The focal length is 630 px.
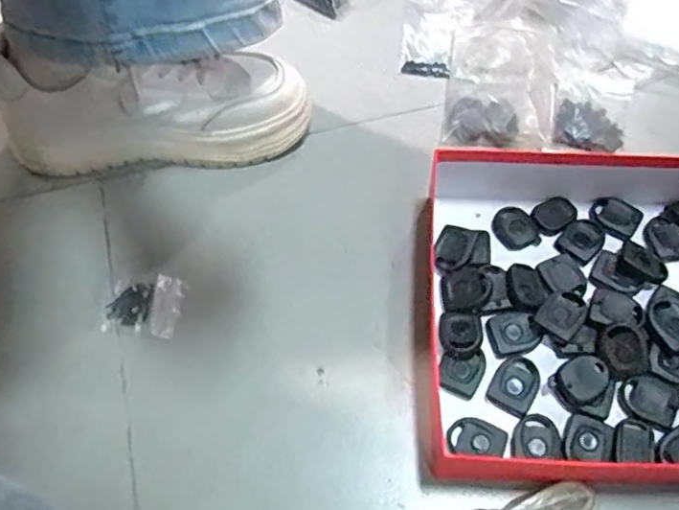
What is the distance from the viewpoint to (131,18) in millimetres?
430

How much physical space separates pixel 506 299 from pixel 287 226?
186mm

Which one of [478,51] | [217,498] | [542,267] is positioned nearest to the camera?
[217,498]

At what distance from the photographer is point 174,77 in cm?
48.7

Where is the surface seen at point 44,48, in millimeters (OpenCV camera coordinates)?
(-200, -141, 443)

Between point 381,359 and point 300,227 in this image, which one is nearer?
point 381,359

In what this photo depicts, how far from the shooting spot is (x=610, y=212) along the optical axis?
1.654 ft

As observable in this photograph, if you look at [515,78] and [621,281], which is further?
[515,78]

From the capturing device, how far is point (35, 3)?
421 millimetres

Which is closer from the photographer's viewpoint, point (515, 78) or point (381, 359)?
point (381, 359)

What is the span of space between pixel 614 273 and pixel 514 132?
15.0 centimetres

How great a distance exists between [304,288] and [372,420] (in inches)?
4.58

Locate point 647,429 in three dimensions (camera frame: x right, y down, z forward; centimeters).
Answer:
(20.9, 11.9, 41.6)

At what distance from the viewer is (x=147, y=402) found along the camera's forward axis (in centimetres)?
45.4

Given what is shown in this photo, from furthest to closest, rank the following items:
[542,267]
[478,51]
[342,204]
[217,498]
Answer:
[478,51], [342,204], [542,267], [217,498]

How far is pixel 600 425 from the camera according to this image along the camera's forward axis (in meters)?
0.42

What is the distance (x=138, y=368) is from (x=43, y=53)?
0.748 feet

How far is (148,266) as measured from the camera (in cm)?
50.5

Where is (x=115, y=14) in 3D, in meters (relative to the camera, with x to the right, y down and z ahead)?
(-0.147, -0.158, 0.426)

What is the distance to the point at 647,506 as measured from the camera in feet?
1.32

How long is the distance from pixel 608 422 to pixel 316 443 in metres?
0.20

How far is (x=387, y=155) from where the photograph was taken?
54.9cm

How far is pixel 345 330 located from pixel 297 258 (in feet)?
0.25
